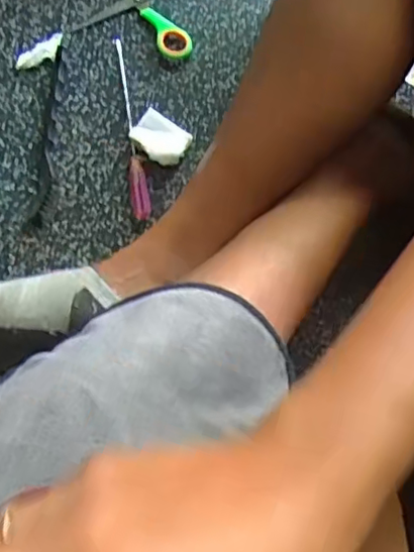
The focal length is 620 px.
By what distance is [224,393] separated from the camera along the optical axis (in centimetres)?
39.1

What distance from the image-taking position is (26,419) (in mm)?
332

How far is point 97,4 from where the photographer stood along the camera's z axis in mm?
596

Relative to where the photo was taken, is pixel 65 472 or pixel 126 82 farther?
pixel 126 82

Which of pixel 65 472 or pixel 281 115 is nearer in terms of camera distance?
pixel 65 472

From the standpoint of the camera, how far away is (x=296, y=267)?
1.509ft

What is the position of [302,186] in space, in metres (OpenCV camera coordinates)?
(0.078, -0.074, 0.501)

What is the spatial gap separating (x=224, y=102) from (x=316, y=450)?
42.1 cm

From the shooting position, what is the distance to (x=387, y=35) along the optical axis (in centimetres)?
45.6

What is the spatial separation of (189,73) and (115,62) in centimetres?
7.3

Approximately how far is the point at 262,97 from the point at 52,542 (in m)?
0.36

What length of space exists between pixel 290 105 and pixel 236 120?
0.04 meters

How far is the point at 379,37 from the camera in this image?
1.495 ft

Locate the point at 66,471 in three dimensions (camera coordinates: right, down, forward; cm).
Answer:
(-6.7, 9.2, 31.1)

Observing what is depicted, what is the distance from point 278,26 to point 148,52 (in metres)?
0.18

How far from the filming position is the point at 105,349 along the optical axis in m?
0.37

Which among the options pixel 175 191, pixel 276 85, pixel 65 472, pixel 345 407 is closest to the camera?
pixel 345 407

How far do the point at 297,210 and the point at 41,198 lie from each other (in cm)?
24.3

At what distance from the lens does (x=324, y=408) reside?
250 millimetres

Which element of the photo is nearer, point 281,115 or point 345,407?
point 345,407

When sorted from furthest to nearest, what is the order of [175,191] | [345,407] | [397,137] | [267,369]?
[175,191], [397,137], [267,369], [345,407]

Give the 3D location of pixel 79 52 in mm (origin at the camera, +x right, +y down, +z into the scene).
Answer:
(-126, -219, 592)

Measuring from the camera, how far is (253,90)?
1.569ft
